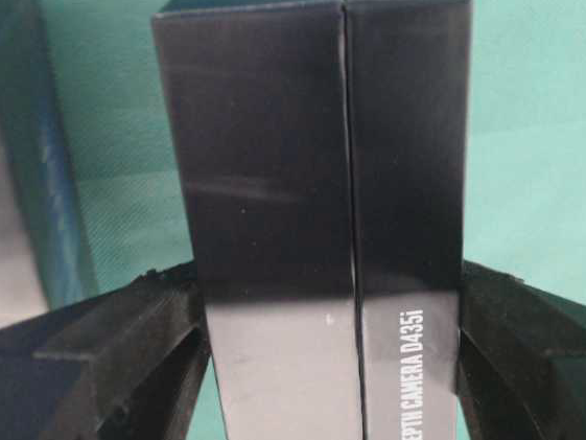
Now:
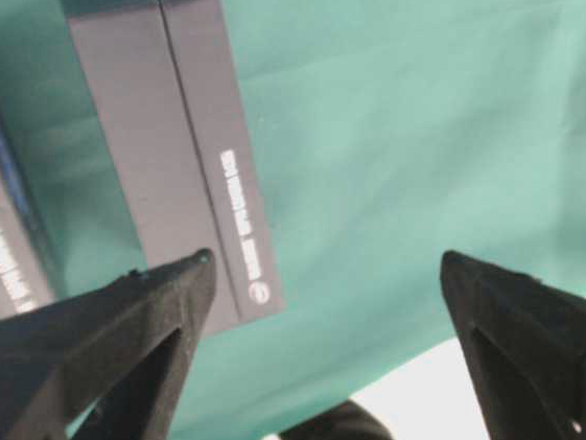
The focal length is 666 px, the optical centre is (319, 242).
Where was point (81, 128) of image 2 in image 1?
[165, 180]
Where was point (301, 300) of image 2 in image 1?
hidden
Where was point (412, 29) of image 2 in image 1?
out of view
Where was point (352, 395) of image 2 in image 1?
out of view
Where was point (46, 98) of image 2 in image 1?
[122, 135]
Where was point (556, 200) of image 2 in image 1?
out of view
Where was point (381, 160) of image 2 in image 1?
[548, 264]
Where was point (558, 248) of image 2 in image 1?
out of view
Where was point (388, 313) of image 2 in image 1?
out of view
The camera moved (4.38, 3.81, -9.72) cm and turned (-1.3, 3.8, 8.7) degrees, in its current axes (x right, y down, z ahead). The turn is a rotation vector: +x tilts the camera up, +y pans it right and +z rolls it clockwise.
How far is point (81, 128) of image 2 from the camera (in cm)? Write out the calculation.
Match in image 1: (165, 180)
Lens distortion: small
With the camera's turn undone = (165, 180) rotated by (1.3, -3.8, -8.7) degrees = (108, 191)
Parallax in y = 191 − 128 = 63 px
Pixels from centre = 191 − 242 = -51 px
Depth = (focal length × move down − pixels from centre × move ahead) / parallax = (666 × 3.81 − (-51) × (-9.72)) / 63 = (2537.46 − 495.72) / 63 = 2041.74 / 63 = 32.4 cm
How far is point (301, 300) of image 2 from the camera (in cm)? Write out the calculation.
Match in image 1: hidden, so can't triangulate
Depth by eye ≈ 41.7 cm
